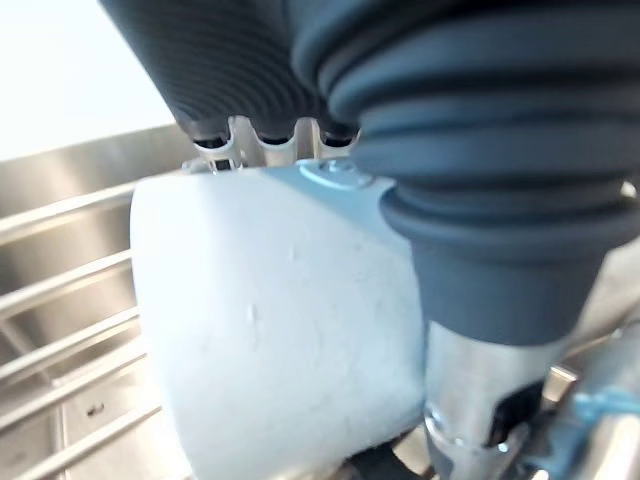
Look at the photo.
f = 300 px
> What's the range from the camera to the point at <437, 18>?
0.043m
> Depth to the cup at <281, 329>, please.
0.060m
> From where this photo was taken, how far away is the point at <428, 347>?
0.068m
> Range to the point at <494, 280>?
0.053m
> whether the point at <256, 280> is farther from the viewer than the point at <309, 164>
no
